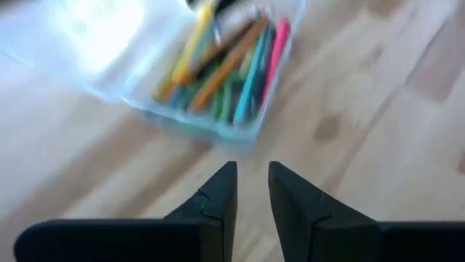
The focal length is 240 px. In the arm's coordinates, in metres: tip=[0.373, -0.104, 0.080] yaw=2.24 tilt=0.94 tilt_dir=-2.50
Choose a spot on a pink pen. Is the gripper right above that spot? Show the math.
Pink pen: pixel (283, 31)
Going straight down, the gripper lands at: (243, 222)
Gap right in the picture ≈ 0.052 m
Gap up in the picture ≈ 0.210 m
Picture right, in the arm's axes = (cos(yaw), sin(yaw)) = (cos(2.24), sin(2.24)) = (-0.620, 0.784)
Picture up, in the arm's axes = (-sin(yaw), cos(yaw)) = (-0.784, -0.620)
Move = gap right × picture right + gap up × picture up = 0.052 × (-0.620, 0.784) + 0.210 × (-0.784, -0.620) = (-0.197, -0.089) m
New position = tip + move = (0.373, -0.104) + (-0.197, -0.089) = (0.176, -0.193) m
Length of the move = √((-0.197)² + (-0.089)²) = 0.216 m
Lined up (within 0.02 m)? 0.216 ≥ 0.02, so no
